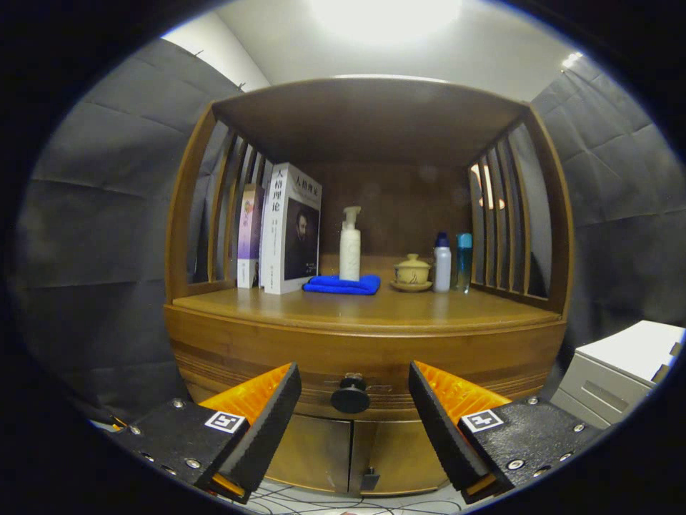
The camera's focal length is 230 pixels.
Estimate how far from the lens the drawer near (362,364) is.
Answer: 0.219m
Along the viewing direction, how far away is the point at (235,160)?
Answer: 0.404m
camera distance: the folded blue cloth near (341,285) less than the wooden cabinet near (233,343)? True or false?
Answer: False
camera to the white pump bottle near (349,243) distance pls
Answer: 0.488m
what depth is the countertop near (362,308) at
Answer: 0.312m
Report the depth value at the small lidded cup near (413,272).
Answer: 0.447m
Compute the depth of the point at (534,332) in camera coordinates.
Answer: 0.194m
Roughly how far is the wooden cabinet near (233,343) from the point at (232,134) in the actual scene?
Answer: 0.444m
